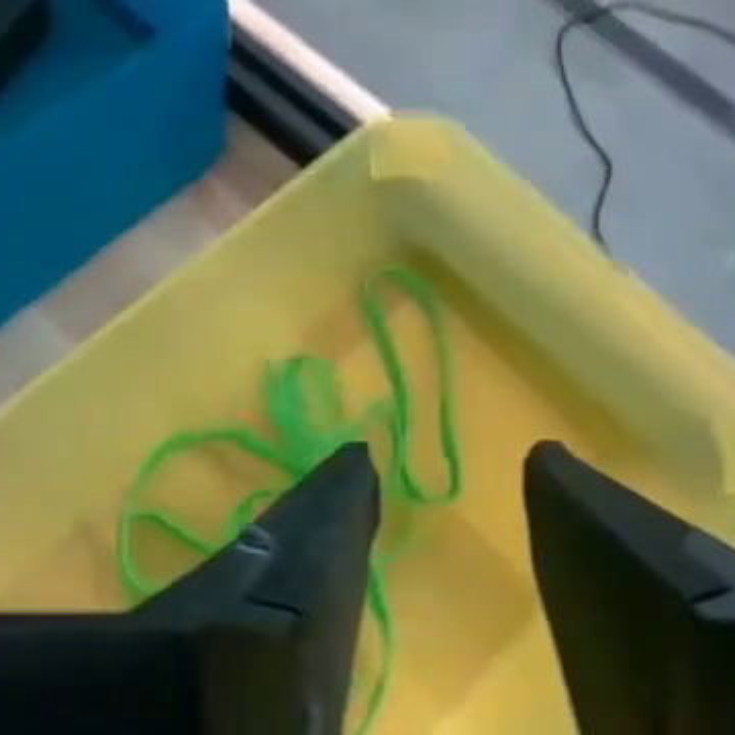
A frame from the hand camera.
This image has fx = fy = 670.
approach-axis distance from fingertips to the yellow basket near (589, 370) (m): 0.079
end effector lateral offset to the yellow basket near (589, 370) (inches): right 1.7
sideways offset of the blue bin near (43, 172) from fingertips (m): left 0.100
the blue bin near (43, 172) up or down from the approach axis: up
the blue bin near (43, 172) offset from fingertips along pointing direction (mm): 78
